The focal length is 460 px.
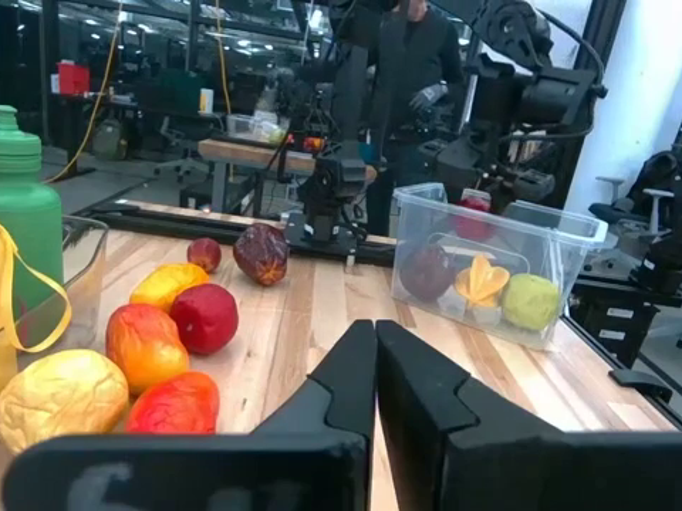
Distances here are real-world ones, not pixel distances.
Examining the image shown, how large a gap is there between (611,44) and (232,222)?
26.26 inches

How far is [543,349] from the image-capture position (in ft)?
1.864

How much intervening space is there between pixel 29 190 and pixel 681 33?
14.433ft

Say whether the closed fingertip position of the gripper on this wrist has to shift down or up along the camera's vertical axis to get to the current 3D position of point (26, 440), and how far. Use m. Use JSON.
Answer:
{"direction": "down", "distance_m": 0.089}

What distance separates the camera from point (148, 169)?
4.510m

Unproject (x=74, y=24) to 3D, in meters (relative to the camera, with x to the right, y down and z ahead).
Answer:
(-2.445, -2.118, 4.179)

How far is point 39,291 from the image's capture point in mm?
333

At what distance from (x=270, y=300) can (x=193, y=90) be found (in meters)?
4.224

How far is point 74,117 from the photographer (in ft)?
14.428

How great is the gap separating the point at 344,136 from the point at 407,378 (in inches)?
26.33

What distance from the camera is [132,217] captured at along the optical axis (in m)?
0.774

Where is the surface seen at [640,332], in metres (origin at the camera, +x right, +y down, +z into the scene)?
(0.521, 0.135, 0.798)

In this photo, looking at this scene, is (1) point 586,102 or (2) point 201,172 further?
(2) point 201,172

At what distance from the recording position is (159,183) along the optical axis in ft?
13.235

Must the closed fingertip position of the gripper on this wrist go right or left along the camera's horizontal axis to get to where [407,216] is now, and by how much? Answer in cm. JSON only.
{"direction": "right", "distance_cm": 7.6}

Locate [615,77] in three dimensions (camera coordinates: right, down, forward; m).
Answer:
(2.049, -1.329, 3.433)

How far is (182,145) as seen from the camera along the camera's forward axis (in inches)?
179.80

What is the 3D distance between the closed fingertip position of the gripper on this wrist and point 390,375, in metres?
0.024

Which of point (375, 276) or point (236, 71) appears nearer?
point (375, 276)

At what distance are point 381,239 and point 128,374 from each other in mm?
604

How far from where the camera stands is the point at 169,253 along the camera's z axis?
68.7 centimetres

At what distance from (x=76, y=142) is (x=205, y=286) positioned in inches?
189.85

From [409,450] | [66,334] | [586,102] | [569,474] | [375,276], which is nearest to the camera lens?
[569,474]

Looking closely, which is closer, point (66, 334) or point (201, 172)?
point (66, 334)

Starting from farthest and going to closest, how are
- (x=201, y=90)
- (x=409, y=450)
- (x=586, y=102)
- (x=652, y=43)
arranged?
(x=201, y=90) → (x=652, y=43) → (x=586, y=102) → (x=409, y=450)

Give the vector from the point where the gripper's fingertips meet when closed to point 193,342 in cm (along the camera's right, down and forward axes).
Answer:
(-14.6, 6.1, 31.5)

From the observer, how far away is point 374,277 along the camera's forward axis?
28.34 inches
